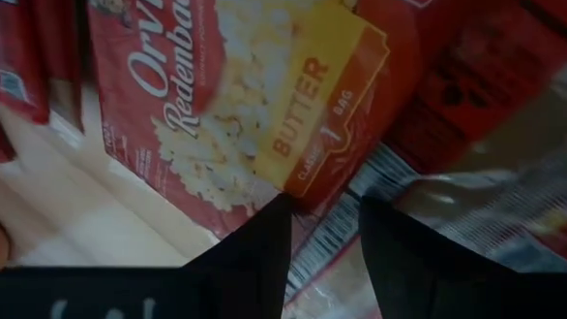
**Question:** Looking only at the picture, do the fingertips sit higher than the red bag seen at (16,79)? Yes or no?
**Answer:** No.

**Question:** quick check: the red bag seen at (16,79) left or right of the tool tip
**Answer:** Left.

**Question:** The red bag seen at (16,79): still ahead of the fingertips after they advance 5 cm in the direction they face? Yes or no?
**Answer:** No.

